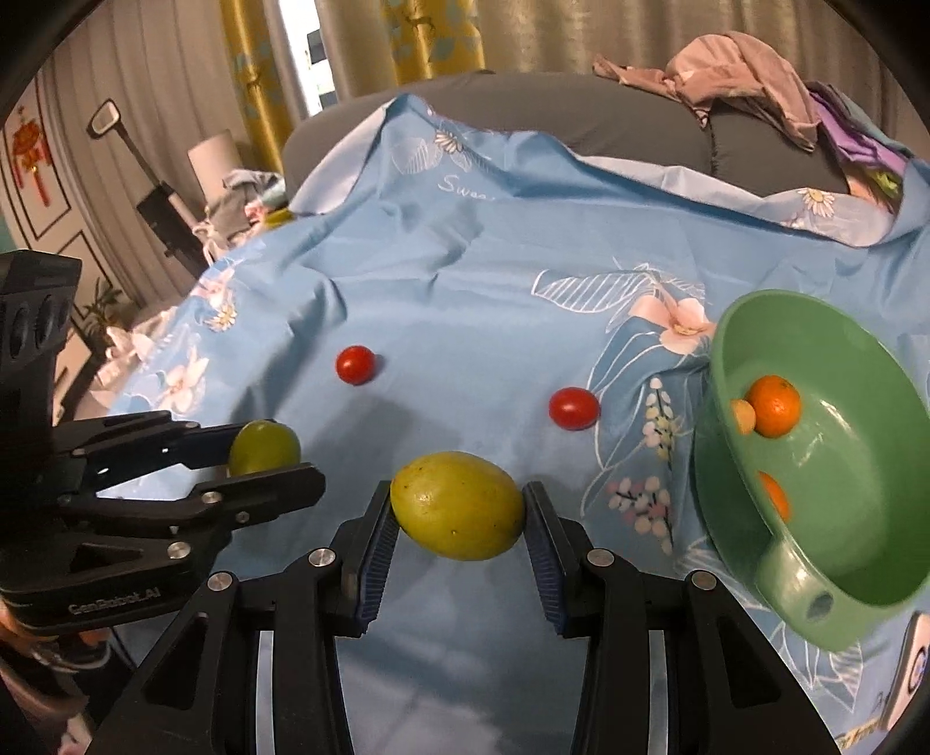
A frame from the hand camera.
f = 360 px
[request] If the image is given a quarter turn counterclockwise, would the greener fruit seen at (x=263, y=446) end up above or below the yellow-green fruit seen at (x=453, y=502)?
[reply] below
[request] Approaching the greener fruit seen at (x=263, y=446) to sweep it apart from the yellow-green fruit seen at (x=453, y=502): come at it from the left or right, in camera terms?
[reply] right
